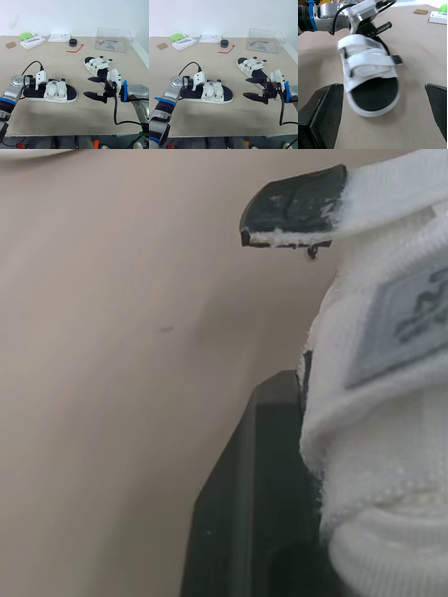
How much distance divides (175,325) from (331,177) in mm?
94

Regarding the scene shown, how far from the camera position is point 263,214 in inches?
3.14

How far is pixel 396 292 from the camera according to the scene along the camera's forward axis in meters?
0.063

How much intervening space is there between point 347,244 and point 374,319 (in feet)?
0.054

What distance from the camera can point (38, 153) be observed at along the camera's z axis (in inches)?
10.25

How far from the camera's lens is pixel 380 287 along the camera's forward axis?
0.215 ft

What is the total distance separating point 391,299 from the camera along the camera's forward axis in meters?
0.063

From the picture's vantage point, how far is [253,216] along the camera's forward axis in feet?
0.265

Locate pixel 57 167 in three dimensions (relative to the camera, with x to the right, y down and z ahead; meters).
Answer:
(-0.087, -0.109, 0.277)

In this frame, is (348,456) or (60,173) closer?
(348,456)

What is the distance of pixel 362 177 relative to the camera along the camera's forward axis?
75mm

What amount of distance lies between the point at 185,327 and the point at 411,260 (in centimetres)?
10.5

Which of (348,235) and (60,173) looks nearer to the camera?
(348,235)

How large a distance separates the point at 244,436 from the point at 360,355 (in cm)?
1.9

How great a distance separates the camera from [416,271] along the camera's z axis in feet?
0.207

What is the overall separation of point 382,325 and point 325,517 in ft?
0.078

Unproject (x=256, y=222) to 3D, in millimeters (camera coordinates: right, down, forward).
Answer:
(5, -24, 79)

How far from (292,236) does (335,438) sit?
3.1 cm

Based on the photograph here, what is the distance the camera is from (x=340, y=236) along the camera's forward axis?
7.0 centimetres

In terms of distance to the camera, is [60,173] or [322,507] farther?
[60,173]

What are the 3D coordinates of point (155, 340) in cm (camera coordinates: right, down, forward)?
(-2.1, -1.0, 16.5)
